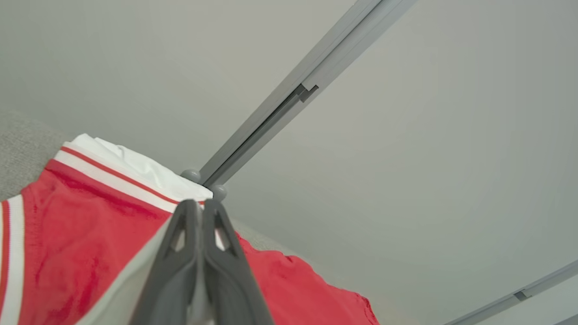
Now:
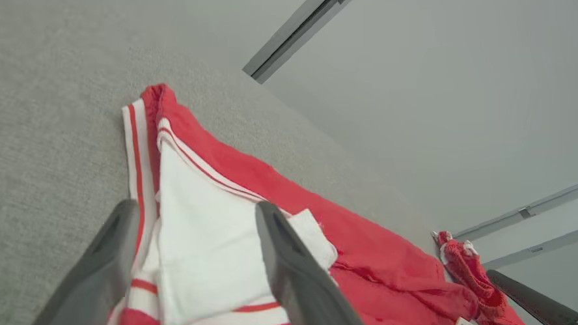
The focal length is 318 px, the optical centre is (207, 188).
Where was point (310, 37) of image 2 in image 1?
[272, 136]
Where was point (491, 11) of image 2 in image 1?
[464, 105]
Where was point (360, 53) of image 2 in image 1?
[328, 150]
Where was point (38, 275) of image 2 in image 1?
out of view
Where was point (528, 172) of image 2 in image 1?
[518, 257]
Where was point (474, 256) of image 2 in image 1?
out of view
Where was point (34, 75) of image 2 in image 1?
out of view
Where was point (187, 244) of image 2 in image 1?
out of view
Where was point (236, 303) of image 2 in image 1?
out of view
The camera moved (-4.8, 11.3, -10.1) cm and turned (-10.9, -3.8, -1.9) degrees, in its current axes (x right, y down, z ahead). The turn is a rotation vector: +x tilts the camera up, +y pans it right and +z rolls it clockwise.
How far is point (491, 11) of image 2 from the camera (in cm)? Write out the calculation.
Match in image 1: (464, 105)
Lens distortion: too large to triangulate
Depth by eye ≈ 59.9 cm
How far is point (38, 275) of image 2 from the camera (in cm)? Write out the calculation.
Match in image 1: out of view, so can't triangulate
Depth by eye ≈ 13.7 cm
